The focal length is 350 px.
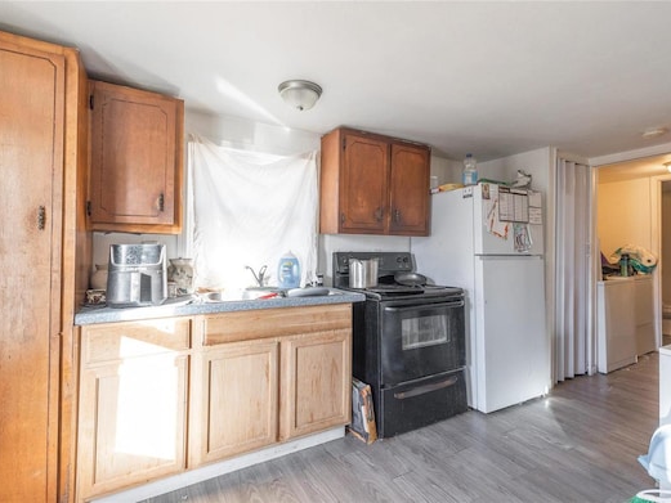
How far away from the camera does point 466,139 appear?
113 inches

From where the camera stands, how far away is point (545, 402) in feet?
9.05

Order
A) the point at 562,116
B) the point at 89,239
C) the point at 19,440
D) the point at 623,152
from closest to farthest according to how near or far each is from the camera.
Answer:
the point at 19,440 < the point at 89,239 < the point at 562,116 < the point at 623,152

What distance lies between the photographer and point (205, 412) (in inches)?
70.4

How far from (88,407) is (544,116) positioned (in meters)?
3.09

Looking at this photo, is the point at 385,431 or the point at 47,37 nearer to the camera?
the point at 47,37

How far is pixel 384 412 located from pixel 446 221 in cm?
156

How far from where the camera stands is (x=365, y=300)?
238 centimetres

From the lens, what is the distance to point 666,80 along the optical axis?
1837mm

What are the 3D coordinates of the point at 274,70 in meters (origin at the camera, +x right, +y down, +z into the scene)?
(-0.31, -0.93, 1.80)

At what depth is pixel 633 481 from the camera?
176cm

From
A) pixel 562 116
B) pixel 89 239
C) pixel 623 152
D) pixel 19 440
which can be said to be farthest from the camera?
pixel 623 152

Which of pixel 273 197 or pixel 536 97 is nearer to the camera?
pixel 536 97

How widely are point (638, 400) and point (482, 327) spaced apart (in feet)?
4.86

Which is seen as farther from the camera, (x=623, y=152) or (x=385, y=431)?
(x=623, y=152)

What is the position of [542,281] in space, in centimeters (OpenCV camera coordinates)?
(175, 25, 290)

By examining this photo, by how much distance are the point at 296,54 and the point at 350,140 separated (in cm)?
101

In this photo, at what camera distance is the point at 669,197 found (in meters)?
5.20

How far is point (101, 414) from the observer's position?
1592 millimetres

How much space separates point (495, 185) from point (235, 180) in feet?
6.32

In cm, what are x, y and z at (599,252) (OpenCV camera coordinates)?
(271, 1, 351)

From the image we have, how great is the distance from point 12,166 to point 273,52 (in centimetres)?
119

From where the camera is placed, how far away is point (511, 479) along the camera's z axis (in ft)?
5.95
